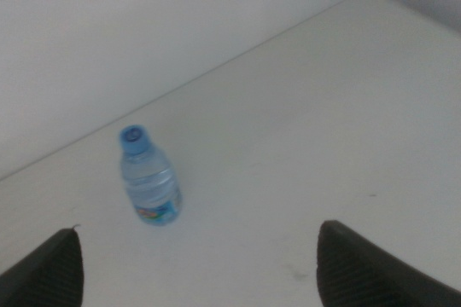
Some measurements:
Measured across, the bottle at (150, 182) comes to 5.7 cm.
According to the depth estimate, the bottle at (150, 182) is 43.5 cm from the camera.
